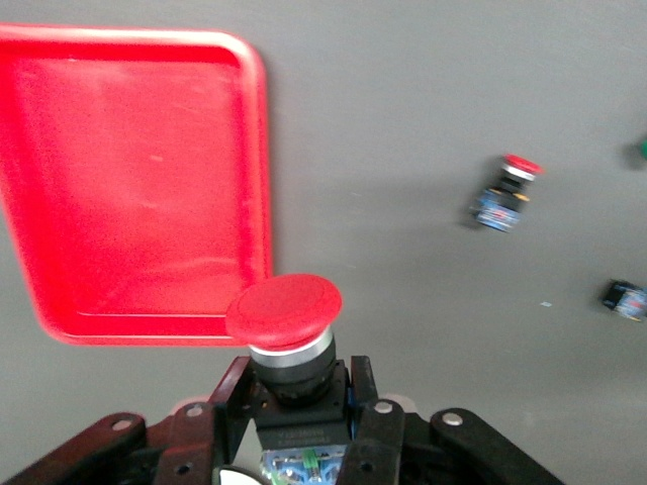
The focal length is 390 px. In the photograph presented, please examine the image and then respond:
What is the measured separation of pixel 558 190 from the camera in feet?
1.41

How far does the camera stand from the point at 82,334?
46.5cm

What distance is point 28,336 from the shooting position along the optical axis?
49.0 cm

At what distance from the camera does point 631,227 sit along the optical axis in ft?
1.47

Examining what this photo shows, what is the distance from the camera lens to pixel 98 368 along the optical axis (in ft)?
1.68

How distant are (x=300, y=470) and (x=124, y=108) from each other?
0.38m

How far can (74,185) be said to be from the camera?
41.6 cm

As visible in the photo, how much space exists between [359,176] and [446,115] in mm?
107

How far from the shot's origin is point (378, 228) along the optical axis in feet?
1.45

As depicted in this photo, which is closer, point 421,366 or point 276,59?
point 276,59

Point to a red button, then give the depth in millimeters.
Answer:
(291,327), 125 millimeters

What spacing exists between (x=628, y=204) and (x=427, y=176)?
23.4 centimetres

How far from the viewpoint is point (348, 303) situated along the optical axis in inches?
18.91

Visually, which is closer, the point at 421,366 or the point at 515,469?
the point at 515,469

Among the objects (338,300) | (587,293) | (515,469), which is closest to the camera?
(515,469)

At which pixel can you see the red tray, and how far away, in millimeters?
(132, 182), 416 millimeters

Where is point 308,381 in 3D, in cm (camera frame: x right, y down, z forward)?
(-0.6, 4.6, 13.4)

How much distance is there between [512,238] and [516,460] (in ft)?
1.32

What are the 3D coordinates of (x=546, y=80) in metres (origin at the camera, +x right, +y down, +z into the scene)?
(0.218, -0.166, 0.386)
